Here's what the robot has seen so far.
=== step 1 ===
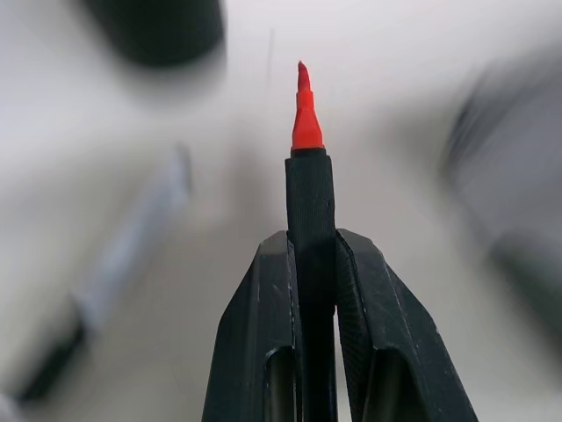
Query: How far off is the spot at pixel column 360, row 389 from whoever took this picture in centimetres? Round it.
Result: I'd estimate 6 centimeters.
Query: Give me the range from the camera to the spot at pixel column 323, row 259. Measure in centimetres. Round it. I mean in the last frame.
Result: Maybe 9 centimeters.
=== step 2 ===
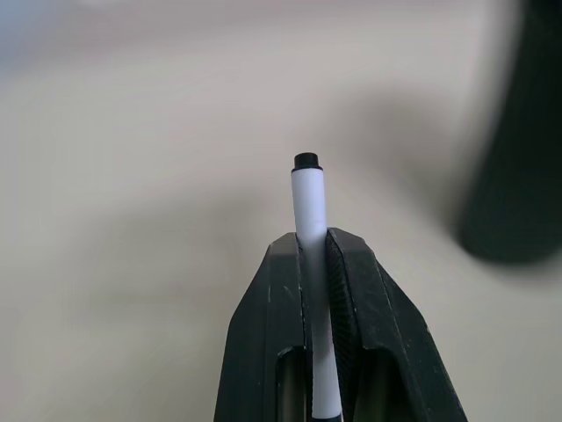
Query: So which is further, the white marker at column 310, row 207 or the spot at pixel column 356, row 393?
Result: That would be the white marker at column 310, row 207.
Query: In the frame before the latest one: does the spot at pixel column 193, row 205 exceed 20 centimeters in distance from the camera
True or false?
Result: false
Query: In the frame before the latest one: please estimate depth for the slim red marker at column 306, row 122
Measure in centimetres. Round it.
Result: 10 centimeters from the camera.
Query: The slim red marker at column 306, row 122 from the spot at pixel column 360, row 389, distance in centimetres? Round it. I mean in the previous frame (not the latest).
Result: Looks like 7 centimeters.
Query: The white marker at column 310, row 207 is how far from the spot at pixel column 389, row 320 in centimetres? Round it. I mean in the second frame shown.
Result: Straight line: 4 centimeters.
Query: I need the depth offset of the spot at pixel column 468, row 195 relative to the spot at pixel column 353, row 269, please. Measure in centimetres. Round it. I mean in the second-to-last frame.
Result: My estimate is 7 centimeters.
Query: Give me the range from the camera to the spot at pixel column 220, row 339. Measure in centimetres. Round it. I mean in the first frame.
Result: 6 centimeters.
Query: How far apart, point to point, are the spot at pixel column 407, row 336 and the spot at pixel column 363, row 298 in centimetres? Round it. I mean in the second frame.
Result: I get 1 centimeter.
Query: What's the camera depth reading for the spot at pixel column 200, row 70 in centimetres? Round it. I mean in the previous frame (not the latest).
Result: Its depth is about 18 centimeters.
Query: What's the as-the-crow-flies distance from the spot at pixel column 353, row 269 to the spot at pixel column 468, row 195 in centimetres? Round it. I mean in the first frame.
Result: 9 centimeters or so.
